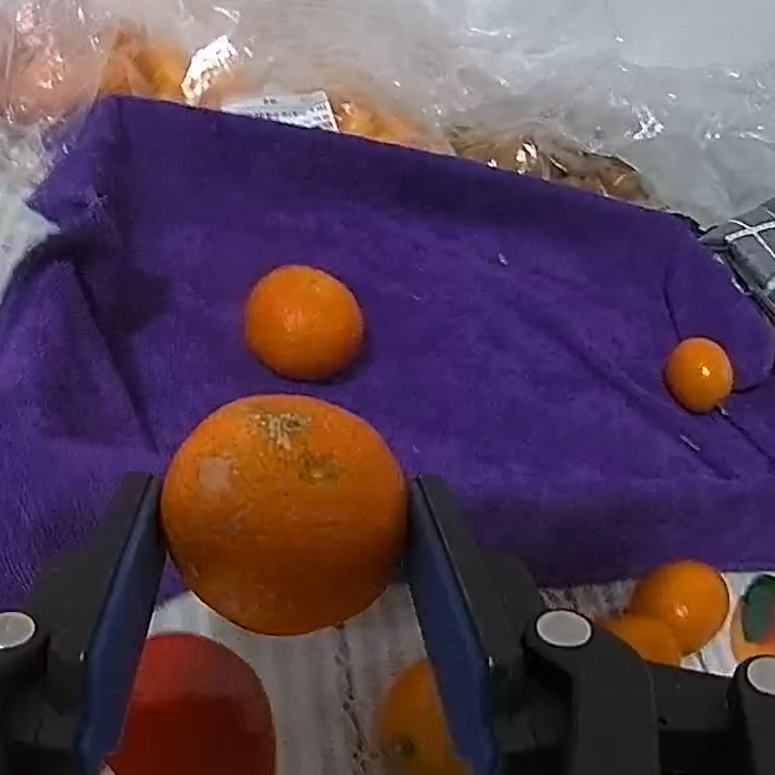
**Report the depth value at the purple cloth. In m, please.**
0.310

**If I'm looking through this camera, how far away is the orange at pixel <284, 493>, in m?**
0.098

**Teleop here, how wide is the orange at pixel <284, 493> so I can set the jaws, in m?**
0.036

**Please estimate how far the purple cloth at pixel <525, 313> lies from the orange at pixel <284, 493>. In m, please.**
0.239

